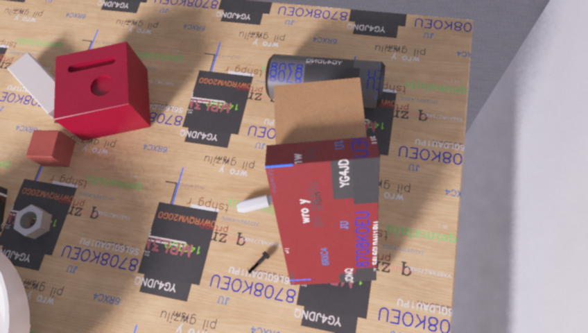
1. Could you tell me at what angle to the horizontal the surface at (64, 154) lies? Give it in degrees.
~90 degrees.
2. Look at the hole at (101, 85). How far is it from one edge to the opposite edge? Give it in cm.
~2.7 centimetres.
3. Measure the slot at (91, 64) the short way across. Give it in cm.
~1.1 centimetres.
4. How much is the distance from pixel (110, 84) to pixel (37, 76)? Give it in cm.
~13.0 centimetres.
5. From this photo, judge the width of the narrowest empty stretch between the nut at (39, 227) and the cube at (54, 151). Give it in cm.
~5.3 centimetres.
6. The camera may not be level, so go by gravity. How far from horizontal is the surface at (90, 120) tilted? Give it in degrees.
~90 degrees.
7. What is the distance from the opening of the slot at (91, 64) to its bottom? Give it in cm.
~0.6 centimetres.
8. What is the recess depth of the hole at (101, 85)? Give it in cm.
~0.4 centimetres.
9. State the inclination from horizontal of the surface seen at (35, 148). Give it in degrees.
~0 degrees.
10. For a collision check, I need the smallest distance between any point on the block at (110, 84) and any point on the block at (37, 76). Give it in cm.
~0.4 centimetres.
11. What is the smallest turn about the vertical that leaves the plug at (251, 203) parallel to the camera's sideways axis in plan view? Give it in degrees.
~13 degrees.
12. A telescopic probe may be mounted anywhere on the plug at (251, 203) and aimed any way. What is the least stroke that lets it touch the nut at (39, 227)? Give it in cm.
~22.5 centimetres.
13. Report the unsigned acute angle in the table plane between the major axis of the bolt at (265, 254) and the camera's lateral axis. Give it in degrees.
~44 degrees.
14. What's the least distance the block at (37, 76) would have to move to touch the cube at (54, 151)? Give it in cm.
~2.7 centimetres.
